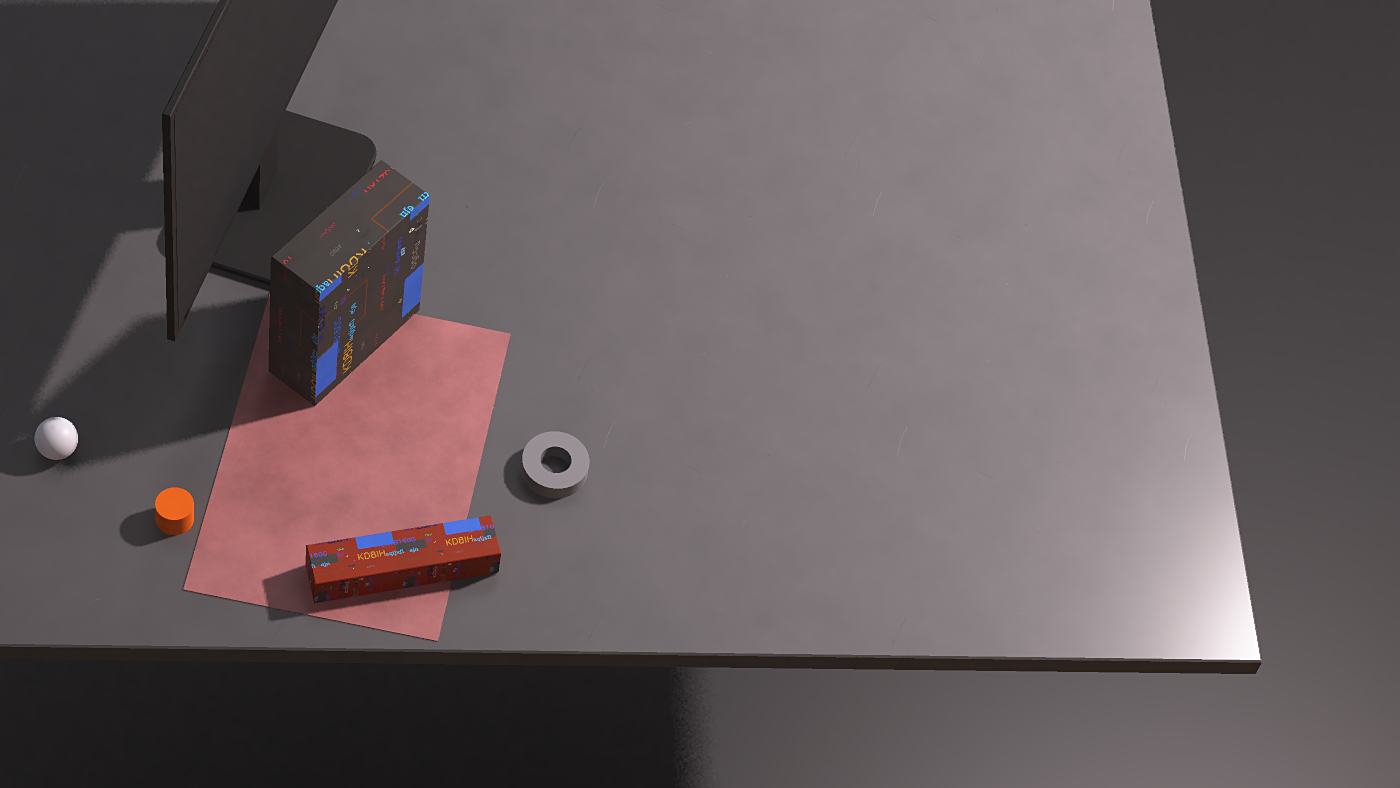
Report the point-to-point distance between the cylinder located at (174, 511) and the box located at (347, 282). In m, please. 0.28
What depth does the camera see the monitor located at (247, 148) at in m? 3.20
the depth at the surface at (266, 72) in m? 3.18
Estimate the distance from the camera to the cylinder located at (174, 511). In m, please. 3.16
